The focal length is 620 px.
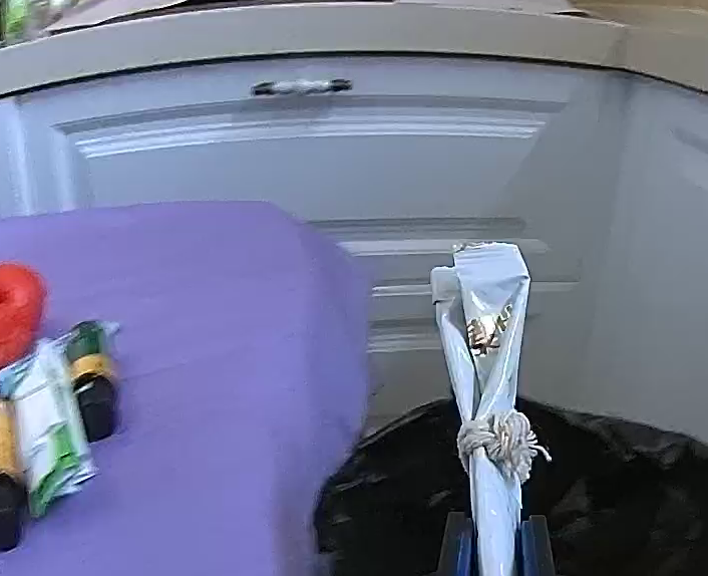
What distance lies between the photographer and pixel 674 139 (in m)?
0.636

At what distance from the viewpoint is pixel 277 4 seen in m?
0.705

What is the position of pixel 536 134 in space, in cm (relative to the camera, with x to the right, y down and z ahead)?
(22.8, -20.5, 76.9)

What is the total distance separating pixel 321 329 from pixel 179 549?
0.572 feet

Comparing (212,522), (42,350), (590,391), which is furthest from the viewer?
(590,391)

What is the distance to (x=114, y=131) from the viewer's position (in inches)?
29.57

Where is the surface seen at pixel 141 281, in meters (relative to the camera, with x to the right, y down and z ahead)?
(-0.137, -0.008, 0.384)

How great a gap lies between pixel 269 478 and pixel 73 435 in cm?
7.6

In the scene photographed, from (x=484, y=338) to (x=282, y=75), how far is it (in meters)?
0.657

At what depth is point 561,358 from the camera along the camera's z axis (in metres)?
0.919

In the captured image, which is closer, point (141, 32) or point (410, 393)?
point (141, 32)

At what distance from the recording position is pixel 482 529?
0.108 m

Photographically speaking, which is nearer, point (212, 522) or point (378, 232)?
point (212, 522)

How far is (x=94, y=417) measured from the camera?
0.236 m

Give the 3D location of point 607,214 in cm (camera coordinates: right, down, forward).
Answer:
(34.9, -11.1, 81.6)

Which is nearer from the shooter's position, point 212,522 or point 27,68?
point 212,522

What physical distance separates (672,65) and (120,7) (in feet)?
2.402

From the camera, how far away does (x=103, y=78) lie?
2.345 ft

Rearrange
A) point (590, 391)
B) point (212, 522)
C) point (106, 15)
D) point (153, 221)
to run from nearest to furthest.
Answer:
point (212, 522) → point (153, 221) → point (106, 15) → point (590, 391)

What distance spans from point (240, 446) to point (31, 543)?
3.54 inches

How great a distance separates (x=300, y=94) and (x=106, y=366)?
53.2 centimetres

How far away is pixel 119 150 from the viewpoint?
76.1 centimetres

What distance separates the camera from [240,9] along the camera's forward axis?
2.233ft
